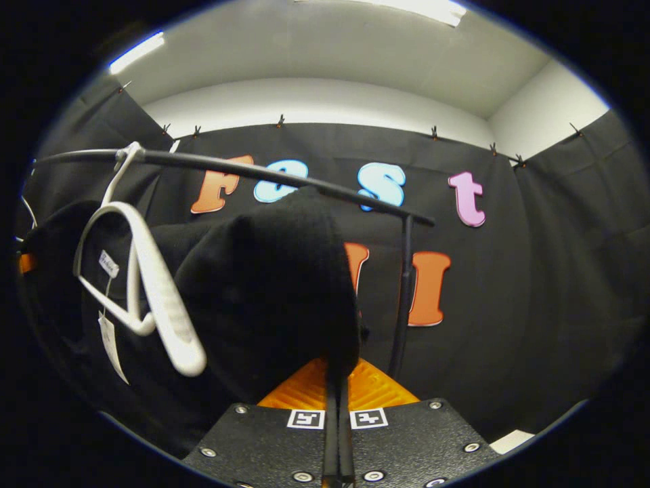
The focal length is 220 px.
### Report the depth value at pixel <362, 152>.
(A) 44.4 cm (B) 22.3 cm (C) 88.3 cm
C

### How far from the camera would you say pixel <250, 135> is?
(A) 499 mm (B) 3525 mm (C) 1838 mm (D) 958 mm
D

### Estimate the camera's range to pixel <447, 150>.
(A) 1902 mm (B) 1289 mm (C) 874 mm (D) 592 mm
C

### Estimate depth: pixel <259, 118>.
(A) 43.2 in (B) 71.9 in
A

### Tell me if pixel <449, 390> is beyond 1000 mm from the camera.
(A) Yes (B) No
B

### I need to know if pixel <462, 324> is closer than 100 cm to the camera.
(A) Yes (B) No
A

